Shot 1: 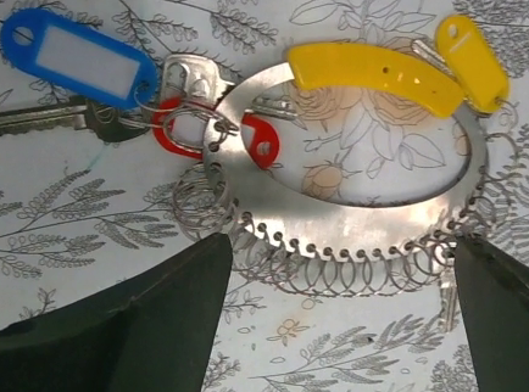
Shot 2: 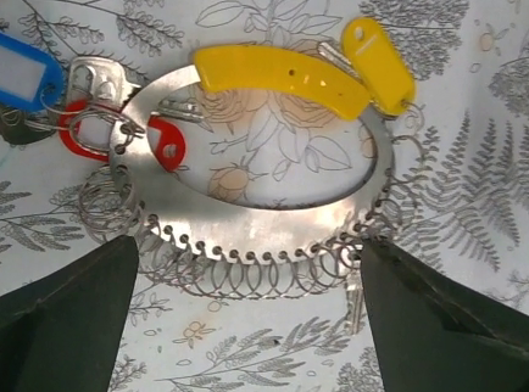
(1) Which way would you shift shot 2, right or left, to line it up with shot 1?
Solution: right
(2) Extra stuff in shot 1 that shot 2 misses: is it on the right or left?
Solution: left
